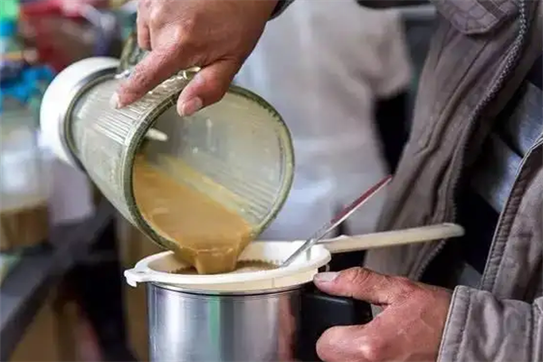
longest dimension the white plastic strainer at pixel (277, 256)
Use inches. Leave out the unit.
9.7
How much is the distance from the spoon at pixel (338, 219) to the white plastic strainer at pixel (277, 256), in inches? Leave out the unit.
2.4
